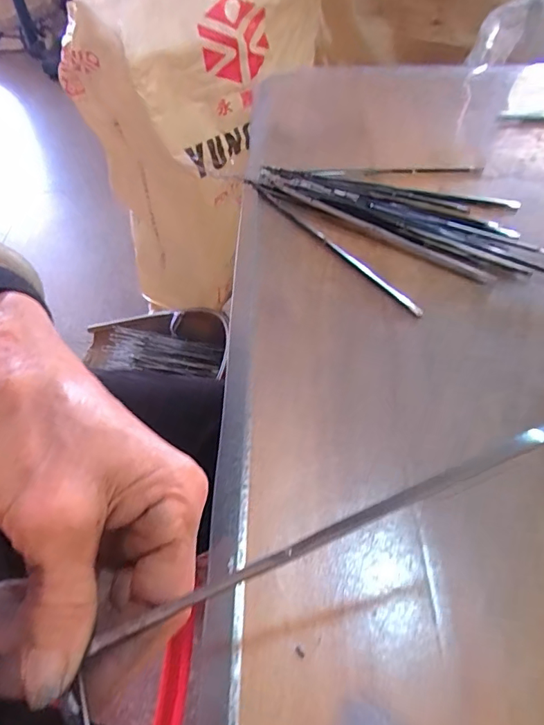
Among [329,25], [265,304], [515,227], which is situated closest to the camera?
[265,304]

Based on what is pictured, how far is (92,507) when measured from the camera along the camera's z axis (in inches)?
6.20

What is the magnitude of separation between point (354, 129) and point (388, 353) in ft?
0.971

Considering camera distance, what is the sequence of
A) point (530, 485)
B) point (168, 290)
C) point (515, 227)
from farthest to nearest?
point (168, 290) → point (515, 227) → point (530, 485)

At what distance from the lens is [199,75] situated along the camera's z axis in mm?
673

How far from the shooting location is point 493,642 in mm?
196

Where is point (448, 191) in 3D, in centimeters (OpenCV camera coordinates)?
(14.2, -13.7, 38.2)

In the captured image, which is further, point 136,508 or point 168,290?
point 168,290

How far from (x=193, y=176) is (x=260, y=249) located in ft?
1.525

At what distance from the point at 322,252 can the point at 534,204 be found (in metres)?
0.181

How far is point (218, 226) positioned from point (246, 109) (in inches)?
7.49

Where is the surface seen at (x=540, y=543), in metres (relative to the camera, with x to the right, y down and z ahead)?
(0.125, 0.084, 0.220)

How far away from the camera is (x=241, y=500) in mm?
236

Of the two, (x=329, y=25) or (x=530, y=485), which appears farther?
(x=329, y=25)

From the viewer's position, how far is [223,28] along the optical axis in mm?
649

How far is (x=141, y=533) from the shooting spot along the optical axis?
0.166m

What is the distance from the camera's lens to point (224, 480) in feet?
0.788

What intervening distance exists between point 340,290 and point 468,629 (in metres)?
0.207

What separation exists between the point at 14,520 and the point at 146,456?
45 mm

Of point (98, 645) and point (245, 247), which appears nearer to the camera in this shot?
point (98, 645)

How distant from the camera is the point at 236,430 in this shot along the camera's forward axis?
256 mm

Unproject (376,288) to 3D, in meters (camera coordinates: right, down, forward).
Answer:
(0.071, -0.050, 0.321)

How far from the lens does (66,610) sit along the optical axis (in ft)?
0.509
